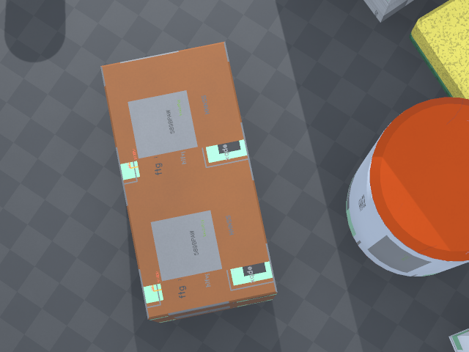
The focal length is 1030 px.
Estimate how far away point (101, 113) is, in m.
0.572
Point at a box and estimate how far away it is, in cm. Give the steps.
Location: (188, 183)
Edge pixels: (124, 195), (251, 170)
Apparent size = sqrt((251 - 124)^2 + (195 - 170)^2) = 129 px
True size: about 6.1 cm
Depth = focal length * true size / apparent size = 1030 * 6.1 / 129 = 48.7 cm
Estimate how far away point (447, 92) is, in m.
0.569
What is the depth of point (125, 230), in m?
0.561
